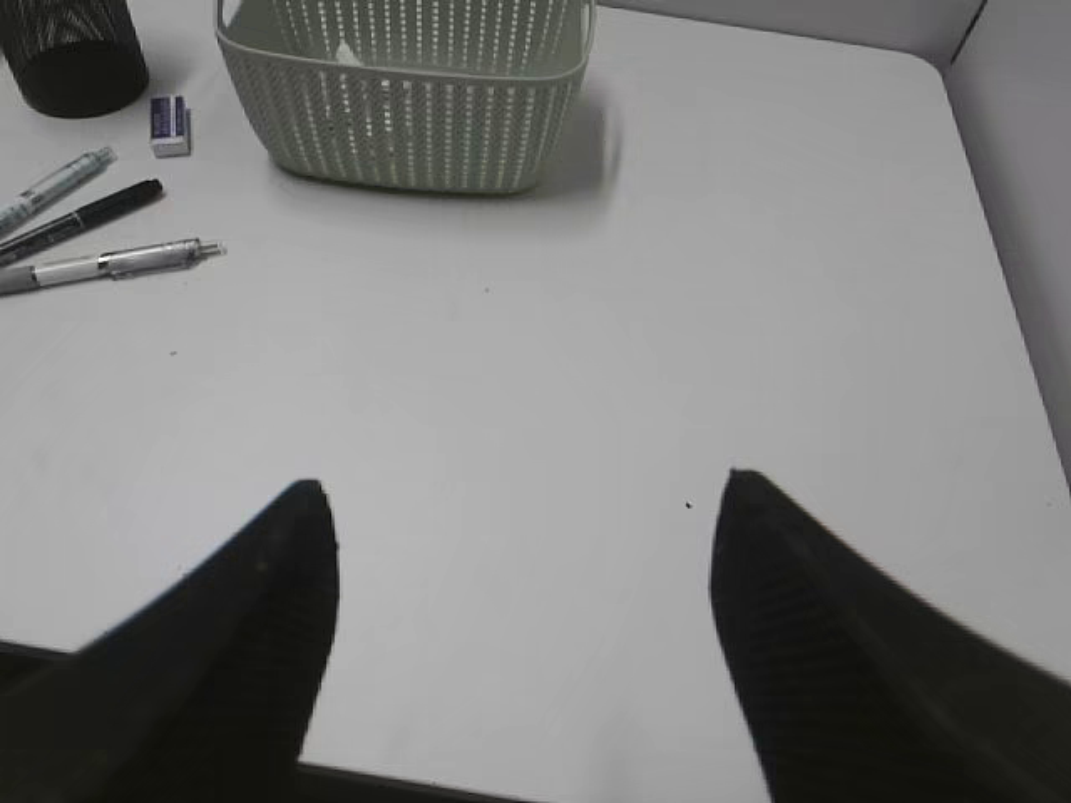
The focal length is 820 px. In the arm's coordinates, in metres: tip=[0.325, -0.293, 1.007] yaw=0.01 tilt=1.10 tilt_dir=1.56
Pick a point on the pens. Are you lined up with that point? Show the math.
Pens: pixel (104, 265)
Spot straight below the gripper: below the image
Offset right in the image ≈ -0.209 m
Offset up in the image ≈ 0.265 m
Image right, in the arm's axes = (cos(yaw), sin(yaw)) = (cos(0.01), sin(0.01)) = (1.000, 0.010)
Image up, in the arm's axes = (-sin(yaw), cos(yaw)) = (-0.010, 1.000)
Move = offset right * image right + offset up * image up = -0.209 * (1.000, 0.010) + 0.265 * (-0.010, 1.000) = (-0.212, 0.263) m
New position = tip + move = (0.325, -0.293) + (-0.212, 0.263) = (0.113, -0.030) m
Length of the move = sqrt((-0.212)^2 + 0.263^2) = 0.338 m
Lined up (within 0.02 m)? 0.338 >= 0.02, so no
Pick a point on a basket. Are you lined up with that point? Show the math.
Basket: pixel (410, 92)
Spot straight below the gripper: below the image
Offset right in the image ≈ -0.051 m
Offset up in the image ≈ 0.331 m
Image right, in the arm's axes = (cos(yaw), sin(yaw)) = (cos(0.01), sin(0.01)) = (1.000, 0.010)
Image up, in the arm's axes = (-sin(yaw), cos(yaw)) = (-0.010, 1.000)
Move = offset right * image right + offset up * image up = -0.051 * (1.000, 0.010) + 0.331 * (-0.010, 1.000) = (-0.054, 0.330) m
New position = tip + move = (0.325, -0.293) + (-0.054, 0.330) = (0.271, 0.037) m
Length of the move = sqrt((-0.054)^2 + 0.330^2) = 0.334 m
Lined up (within 0.02 m)? 0.334 >= 0.02, so no
